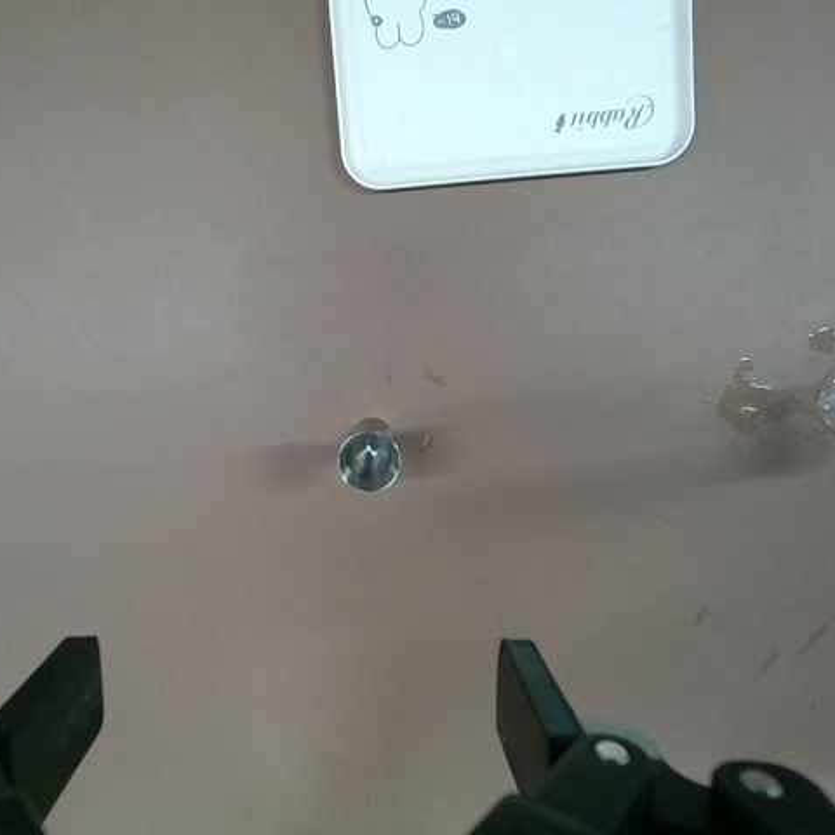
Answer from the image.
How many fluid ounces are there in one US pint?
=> 16 fluid ounces
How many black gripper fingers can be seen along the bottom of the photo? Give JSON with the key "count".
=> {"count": 2}
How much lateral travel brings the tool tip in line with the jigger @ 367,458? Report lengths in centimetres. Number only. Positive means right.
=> 3.0
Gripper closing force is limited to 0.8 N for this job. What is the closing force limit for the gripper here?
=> 0.8 N
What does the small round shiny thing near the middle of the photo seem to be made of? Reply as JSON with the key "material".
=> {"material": "metal"}
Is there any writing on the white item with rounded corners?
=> Yes, there is some writing printed on it.
